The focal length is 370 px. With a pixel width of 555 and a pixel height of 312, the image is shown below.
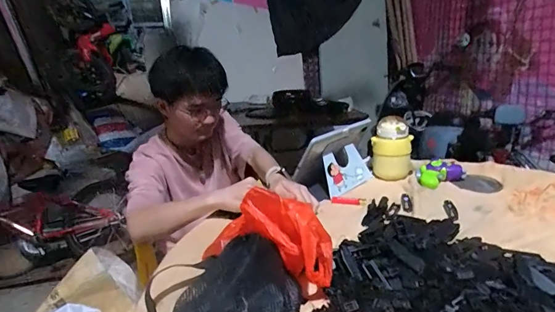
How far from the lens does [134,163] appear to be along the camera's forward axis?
105.9 centimetres

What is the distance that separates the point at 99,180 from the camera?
1.909 m

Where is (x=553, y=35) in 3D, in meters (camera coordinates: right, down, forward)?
(1.499, -0.655, 1.984)

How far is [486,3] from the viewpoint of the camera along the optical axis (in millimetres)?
2389

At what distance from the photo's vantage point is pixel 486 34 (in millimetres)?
2435

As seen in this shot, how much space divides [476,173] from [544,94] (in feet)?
4.903

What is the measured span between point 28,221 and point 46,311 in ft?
2.919

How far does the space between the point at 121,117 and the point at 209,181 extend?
1385 millimetres

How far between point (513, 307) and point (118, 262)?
1.136 metres

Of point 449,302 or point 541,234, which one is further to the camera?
point 541,234

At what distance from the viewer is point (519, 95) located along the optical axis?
2169 millimetres

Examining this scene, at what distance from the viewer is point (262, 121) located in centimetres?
209.7

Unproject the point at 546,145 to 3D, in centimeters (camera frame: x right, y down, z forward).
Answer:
(155.0, -6.2, 210.4)

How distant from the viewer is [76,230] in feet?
5.880

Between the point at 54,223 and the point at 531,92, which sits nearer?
the point at 54,223

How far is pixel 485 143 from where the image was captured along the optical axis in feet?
6.601

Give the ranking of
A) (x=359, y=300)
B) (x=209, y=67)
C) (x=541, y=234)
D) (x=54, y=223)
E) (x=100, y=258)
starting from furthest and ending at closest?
(x=54, y=223), (x=100, y=258), (x=209, y=67), (x=541, y=234), (x=359, y=300)

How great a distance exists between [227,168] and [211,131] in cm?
15.2

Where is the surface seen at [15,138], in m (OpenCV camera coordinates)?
(-1.243, -0.083, 1.734)

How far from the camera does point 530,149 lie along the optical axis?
215.7 centimetres

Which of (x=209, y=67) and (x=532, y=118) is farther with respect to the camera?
(x=532, y=118)

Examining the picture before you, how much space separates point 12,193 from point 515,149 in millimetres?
2724

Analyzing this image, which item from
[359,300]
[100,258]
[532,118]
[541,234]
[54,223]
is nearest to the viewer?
[359,300]
